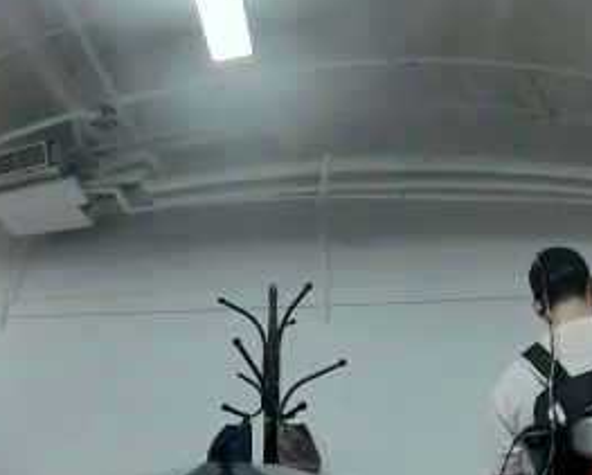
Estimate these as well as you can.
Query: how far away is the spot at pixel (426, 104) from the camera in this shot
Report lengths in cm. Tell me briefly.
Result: 262cm, roughly.
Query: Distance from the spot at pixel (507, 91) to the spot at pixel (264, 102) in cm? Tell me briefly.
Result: roughly 206cm
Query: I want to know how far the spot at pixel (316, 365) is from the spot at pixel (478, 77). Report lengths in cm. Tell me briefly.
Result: Close to 261cm.
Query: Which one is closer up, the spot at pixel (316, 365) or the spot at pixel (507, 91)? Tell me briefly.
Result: The spot at pixel (316, 365) is closest.
